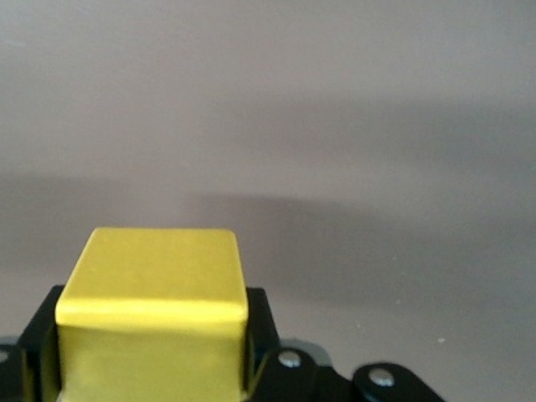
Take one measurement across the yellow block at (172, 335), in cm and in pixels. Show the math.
Real size ≈ 4.8 cm
Opposite edges: (59, 335), (245, 335)
Apparent size = 245 - 59 = 186 px
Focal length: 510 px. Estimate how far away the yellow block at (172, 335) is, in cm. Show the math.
Depth = focal length * real size / apparent size = 510 * 4.8 / 186 = 13.2 cm
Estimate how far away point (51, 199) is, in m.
0.292
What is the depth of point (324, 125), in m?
0.272
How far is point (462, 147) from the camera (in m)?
0.270
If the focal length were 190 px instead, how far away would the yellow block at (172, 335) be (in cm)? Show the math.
Depth = focal length * real size / apparent size = 190 * 4.8 / 186 = 4.9 cm
